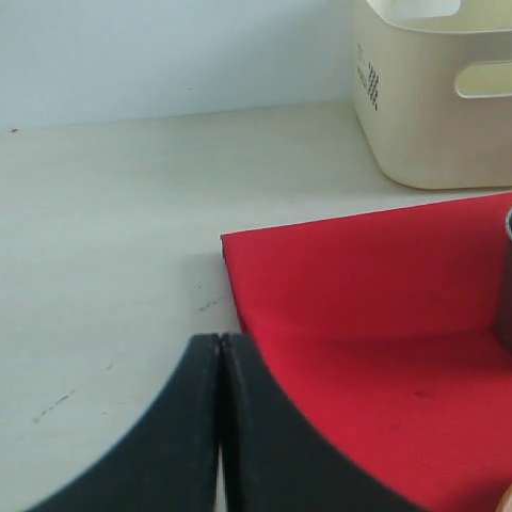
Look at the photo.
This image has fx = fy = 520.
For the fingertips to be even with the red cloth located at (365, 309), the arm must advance 8 in.
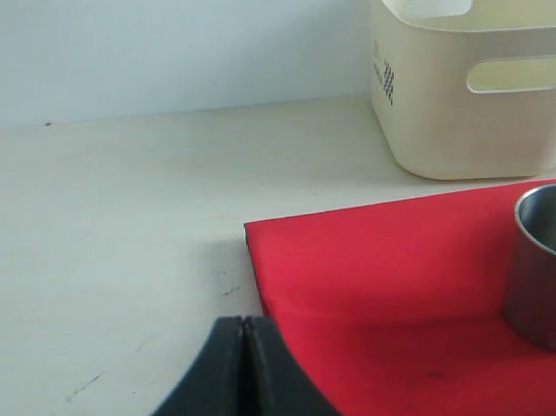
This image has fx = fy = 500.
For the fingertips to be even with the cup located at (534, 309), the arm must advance 6 in.
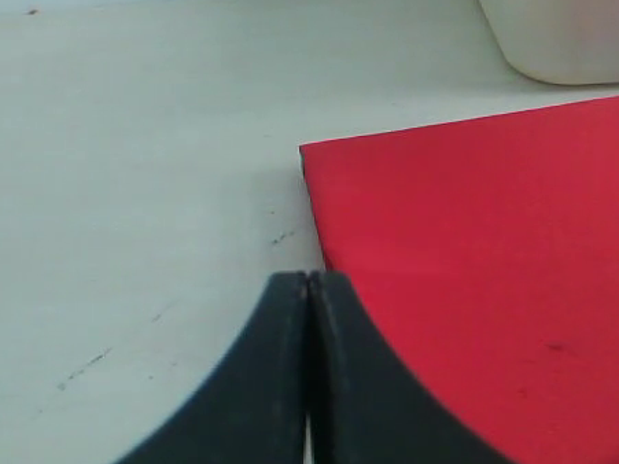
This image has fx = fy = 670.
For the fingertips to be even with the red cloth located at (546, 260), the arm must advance 8 in.
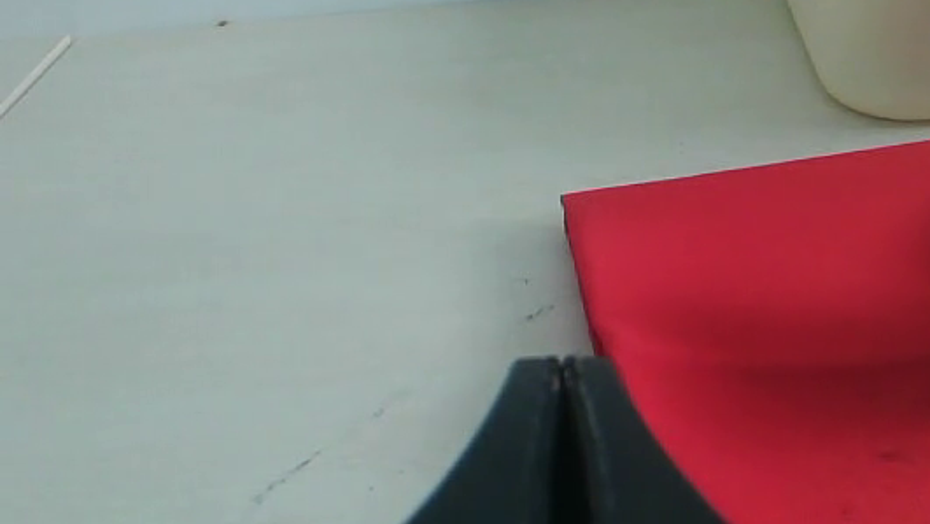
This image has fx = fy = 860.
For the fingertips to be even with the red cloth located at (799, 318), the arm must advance 8 in.
